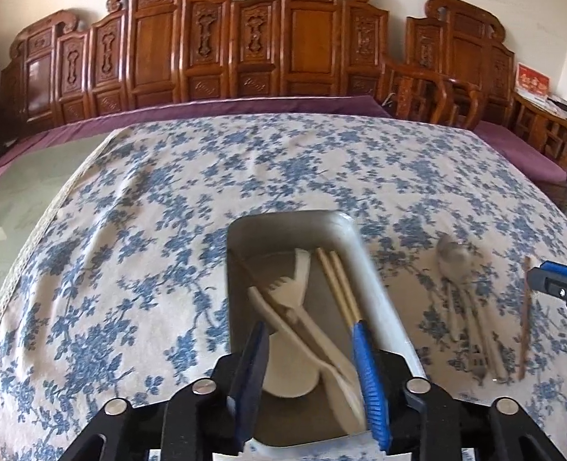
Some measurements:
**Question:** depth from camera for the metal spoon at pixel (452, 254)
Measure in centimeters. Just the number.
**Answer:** 30.4

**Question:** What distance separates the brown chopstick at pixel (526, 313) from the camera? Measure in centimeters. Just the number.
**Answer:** 25.5

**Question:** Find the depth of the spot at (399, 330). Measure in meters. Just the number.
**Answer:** 0.196

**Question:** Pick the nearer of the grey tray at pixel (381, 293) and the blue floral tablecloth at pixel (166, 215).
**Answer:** grey tray

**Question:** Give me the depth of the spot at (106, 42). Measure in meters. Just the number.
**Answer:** 1.048

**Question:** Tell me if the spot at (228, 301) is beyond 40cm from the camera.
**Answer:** no

